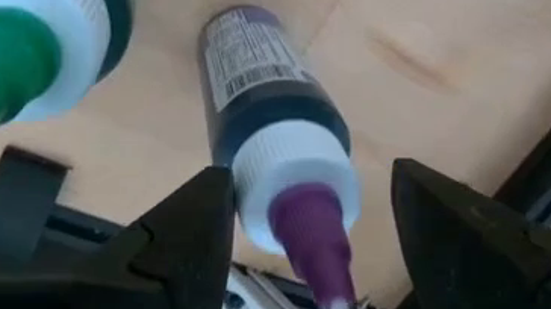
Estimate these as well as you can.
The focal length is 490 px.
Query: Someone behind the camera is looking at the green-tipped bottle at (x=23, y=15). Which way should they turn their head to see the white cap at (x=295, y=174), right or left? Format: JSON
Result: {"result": "right"}
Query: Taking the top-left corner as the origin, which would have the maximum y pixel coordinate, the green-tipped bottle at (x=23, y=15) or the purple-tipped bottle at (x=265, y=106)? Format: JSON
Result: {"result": "the purple-tipped bottle"}
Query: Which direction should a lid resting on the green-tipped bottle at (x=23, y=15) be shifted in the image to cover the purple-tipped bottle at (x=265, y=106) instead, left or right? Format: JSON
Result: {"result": "right"}
